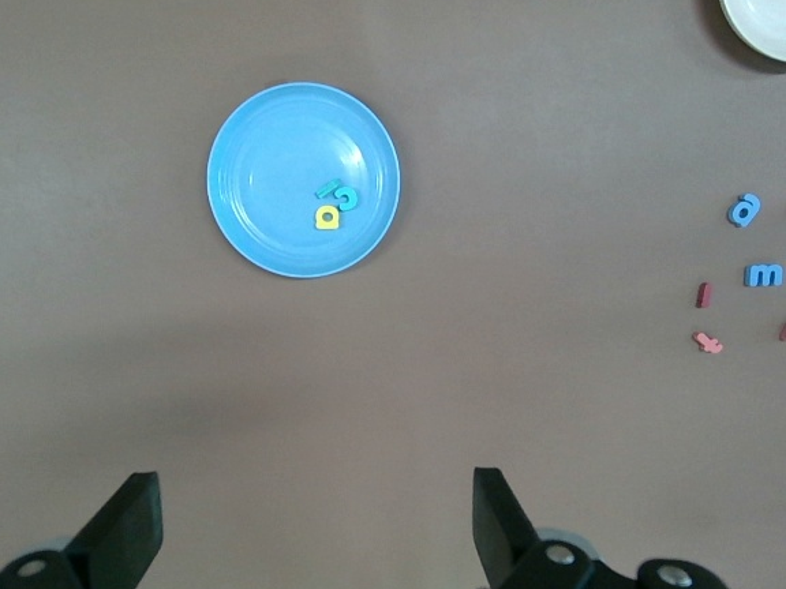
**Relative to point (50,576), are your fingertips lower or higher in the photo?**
higher

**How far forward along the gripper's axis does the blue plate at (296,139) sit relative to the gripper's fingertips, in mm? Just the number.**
402

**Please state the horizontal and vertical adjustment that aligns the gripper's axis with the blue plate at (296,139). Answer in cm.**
4.9 to the left, then 17.6 up

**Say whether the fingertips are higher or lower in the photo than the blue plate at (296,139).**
lower

